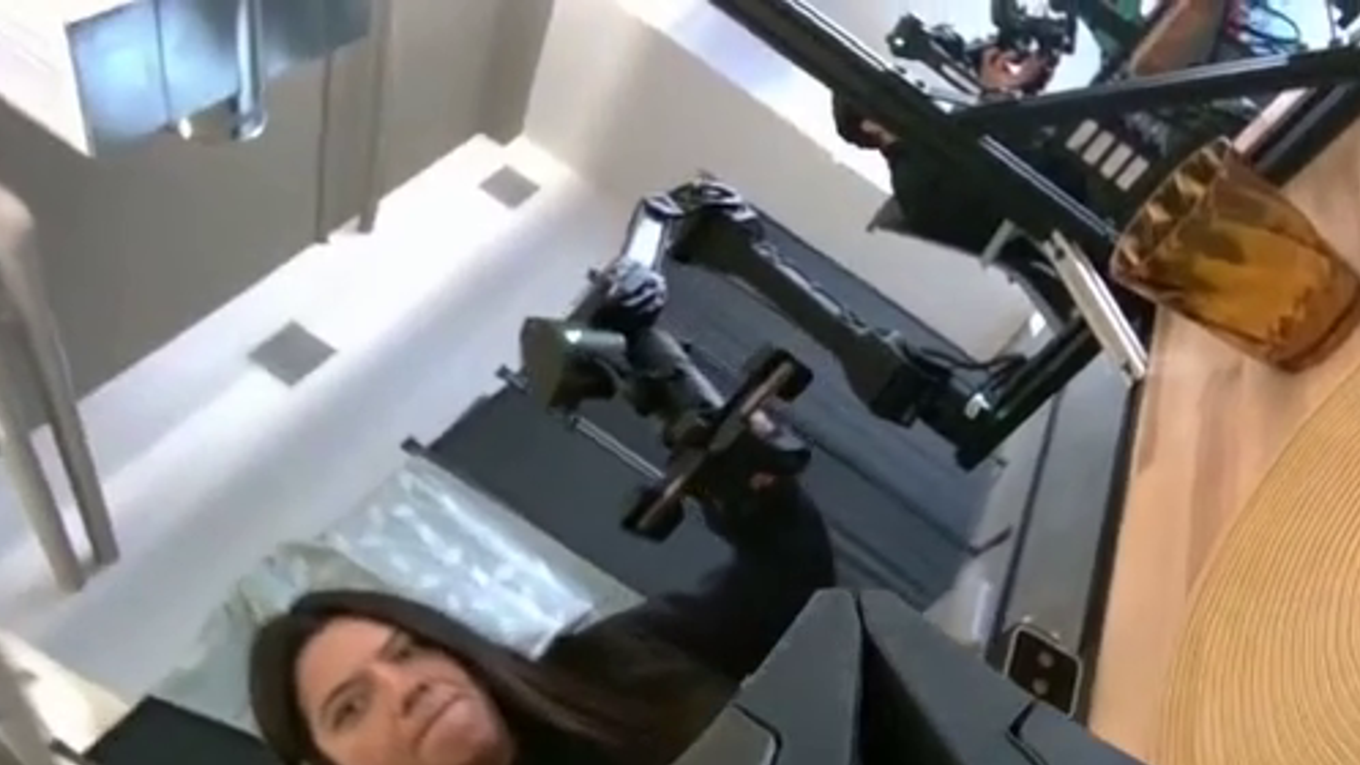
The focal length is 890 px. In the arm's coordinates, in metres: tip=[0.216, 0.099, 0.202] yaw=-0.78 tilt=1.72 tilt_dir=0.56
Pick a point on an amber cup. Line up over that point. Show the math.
Amber cup: pixel (1224, 255)
Where the gripper would land: below the picture
Error right in the picture ≈ 0.209 m
Error up in the picture ≈ 0.367 m
Picture right, in the arm's axes = (cos(yaw), sin(yaw)) = (cos(-0.78), sin(-0.78)) = (0.711, -0.703)
Picture up, in the arm's axes = (-sin(yaw), cos(yaw)) = (0.703, 0.711)
Move = error right × picture right + error up × picture up = 0.209 × (0.711, -0.703) + 0.367 × (0.703, 0.711) = (0.407, 0.114) m
New position = tip + move = (0.216, 0.099) + (0.407, 0.114) = (0.623, 0.213) m
Distance to move = √(0.407² + 0.114²) = 0.423 m
Lined up before moving (within 0.02 m)? 0.423 ≥ 0.02, so no
